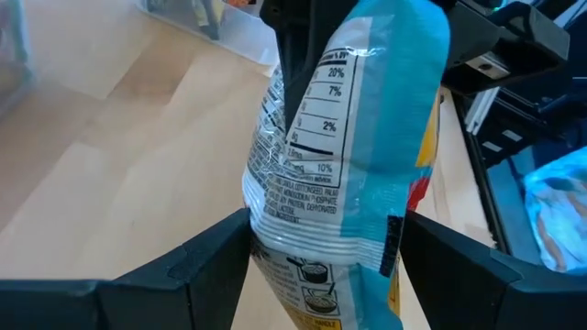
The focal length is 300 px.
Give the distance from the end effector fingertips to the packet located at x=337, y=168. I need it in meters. 0.035
